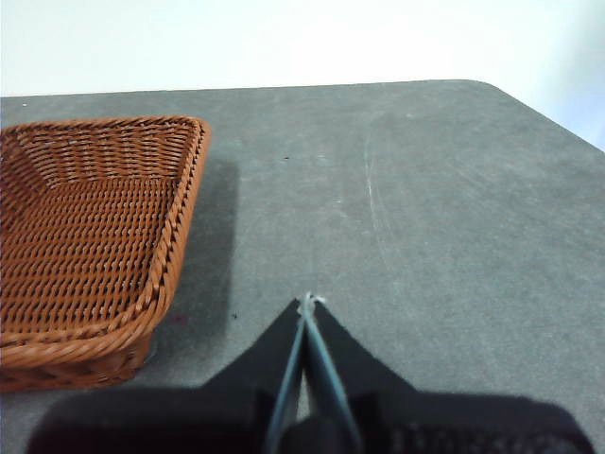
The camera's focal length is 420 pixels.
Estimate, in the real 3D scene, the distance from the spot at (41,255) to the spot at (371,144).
About 363 mm.

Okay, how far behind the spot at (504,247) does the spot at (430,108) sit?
About 285 mm.

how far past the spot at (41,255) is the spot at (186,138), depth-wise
About 83 mm.

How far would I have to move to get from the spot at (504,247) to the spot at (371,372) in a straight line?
About 302 mm.

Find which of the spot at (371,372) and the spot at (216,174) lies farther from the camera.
The spot at (216,174).

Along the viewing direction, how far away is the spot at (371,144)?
About 520 mm.

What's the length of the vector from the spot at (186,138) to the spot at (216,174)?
About 63 mm.

